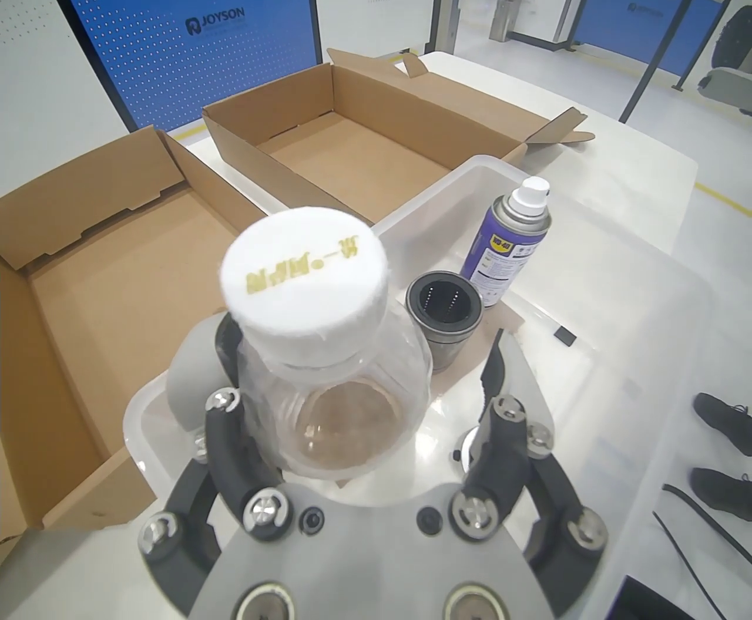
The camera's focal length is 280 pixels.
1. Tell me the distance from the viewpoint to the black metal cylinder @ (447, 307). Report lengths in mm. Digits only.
206
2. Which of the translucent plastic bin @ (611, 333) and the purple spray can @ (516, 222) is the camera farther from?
translucent plastic bin
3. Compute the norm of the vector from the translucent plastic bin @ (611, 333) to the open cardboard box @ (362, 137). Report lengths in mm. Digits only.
403
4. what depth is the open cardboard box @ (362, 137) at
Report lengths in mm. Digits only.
413
